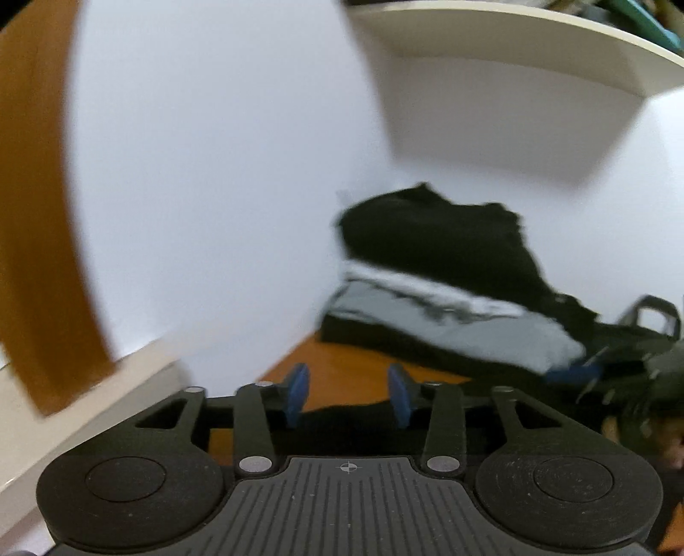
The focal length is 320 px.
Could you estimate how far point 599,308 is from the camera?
53.1 centimetres

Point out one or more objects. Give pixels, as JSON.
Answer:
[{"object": "cream window sill", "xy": [86, 410]}, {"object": "shelf", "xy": [513, 30]}]

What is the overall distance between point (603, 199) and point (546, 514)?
25.54 inches

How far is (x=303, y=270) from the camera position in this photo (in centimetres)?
38.8

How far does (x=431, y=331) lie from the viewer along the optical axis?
388 millimetres

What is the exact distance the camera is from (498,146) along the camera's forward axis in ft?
1.670

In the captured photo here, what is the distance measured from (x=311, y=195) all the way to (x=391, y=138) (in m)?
0.288

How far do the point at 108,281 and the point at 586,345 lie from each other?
0.561 m

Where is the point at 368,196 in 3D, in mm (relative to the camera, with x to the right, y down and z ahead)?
(34, -161, 515)

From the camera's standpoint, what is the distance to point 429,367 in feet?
1.213

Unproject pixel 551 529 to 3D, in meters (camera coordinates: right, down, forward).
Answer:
(0.036, 0.042, 0.037)

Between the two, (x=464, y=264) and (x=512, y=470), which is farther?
(x=464, y=264)

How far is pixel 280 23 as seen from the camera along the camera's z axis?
0.237m

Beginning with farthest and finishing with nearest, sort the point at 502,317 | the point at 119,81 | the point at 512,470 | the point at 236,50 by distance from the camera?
the point at 502,317 > the point at 236,50 > the point at 119,81 > the point at 512,470

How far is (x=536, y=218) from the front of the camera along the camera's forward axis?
20.94 inches

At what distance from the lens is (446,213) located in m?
0.488

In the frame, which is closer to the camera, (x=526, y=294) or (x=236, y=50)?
(x=236, y=50)

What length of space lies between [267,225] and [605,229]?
0.609 meters
